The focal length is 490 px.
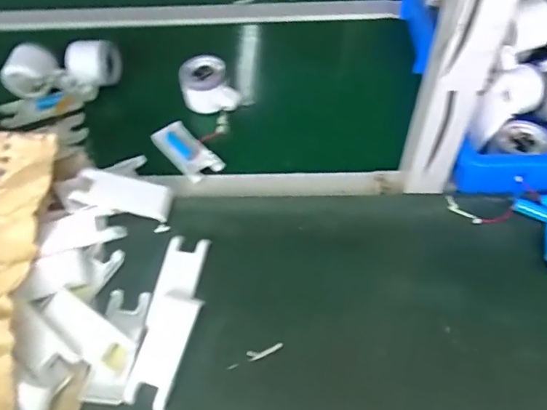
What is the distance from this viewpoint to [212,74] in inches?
24.73

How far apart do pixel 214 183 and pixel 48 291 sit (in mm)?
208

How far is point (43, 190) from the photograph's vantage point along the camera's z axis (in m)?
0.49

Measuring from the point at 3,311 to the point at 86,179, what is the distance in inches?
6.14

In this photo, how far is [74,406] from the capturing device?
0.44 m

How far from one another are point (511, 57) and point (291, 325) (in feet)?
1.36

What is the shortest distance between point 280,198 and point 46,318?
0.27 meters

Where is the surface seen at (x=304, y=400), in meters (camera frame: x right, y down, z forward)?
(0.028, 0.175, 0.436)

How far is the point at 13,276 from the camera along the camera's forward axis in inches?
19.49

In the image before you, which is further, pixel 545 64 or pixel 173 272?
pixel 545 64

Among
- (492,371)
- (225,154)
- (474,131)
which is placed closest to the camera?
(492,371)

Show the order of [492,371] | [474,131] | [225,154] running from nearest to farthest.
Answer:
1. [492,371]
2. [474,131]
3. [225,154]

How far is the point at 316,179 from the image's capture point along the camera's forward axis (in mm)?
562

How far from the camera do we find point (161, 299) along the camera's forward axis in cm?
48.2

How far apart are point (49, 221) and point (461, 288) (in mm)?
430

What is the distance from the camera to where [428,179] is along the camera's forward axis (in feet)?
1.68

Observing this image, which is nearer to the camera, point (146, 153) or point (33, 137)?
point (33, 137)

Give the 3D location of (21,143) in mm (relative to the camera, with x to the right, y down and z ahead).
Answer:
(-239, -58, 462)

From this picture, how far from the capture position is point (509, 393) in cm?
43.7

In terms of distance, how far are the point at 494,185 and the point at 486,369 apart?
0.612ft

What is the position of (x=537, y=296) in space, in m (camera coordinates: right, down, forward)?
(0.258, 0.090, 0.473)

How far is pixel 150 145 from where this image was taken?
601 mm

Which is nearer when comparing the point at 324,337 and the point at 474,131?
the point at 324,337
